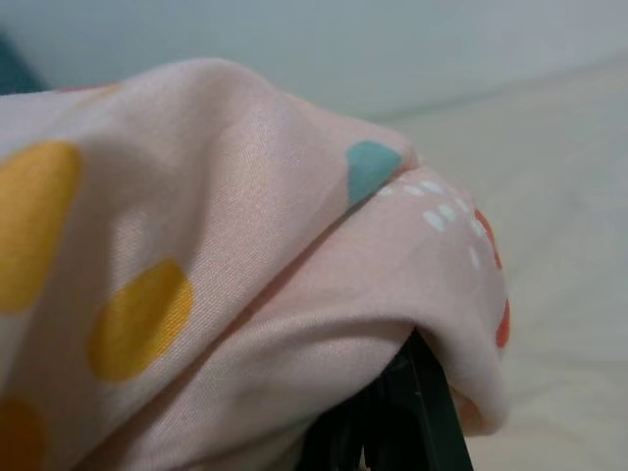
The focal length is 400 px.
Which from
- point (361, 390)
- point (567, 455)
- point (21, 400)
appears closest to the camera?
point (21, 400)

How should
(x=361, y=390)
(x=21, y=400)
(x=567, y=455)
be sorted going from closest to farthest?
1. (x=21, y=400)
2. (x=361, y=390)
3. (x=567, y=455)

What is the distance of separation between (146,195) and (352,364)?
41mm

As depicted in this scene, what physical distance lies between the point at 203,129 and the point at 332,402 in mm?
49

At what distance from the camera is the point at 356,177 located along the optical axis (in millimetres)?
82

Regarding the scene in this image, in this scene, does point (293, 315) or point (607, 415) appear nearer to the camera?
point (293, 315)

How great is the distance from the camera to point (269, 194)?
65mm

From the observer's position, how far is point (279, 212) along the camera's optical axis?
0.07 metres

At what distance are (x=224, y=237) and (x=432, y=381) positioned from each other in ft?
0.14

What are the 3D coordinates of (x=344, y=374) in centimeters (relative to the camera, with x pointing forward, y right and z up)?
(6.2, 0.5, -2.3)

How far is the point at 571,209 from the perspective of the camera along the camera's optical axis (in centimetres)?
53.5

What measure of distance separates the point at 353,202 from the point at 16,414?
0.06 metres

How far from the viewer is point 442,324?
69mm

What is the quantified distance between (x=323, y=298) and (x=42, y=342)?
39 mm

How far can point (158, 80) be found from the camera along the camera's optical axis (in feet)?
0.21

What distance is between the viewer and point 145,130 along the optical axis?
0.06 metres

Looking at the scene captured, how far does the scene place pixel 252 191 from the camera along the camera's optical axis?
0.06 metres

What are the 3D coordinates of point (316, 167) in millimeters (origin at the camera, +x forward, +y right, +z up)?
(73, 1, 11)

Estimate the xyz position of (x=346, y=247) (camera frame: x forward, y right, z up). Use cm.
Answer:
(7.3, 0.6, -0.3)

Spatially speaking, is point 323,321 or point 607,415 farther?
point 607,415

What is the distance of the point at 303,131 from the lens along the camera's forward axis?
2.93 inches

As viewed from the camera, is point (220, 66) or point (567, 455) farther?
point (567, 455)
